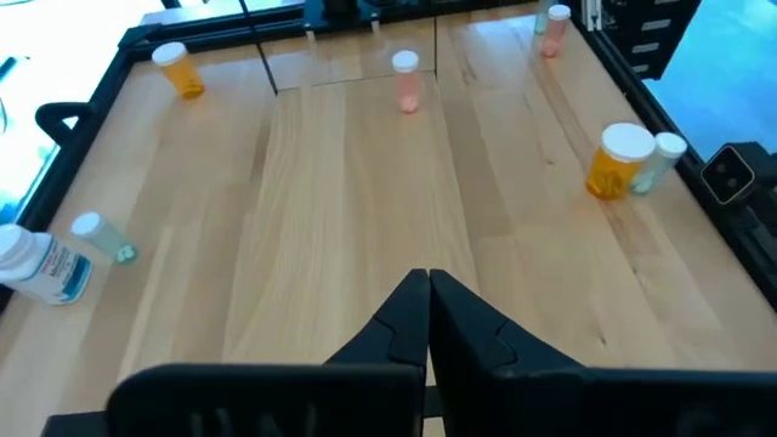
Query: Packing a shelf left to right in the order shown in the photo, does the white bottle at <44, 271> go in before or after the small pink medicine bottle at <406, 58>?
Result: before
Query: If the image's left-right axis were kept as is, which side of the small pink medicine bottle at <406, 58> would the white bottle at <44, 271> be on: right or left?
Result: left
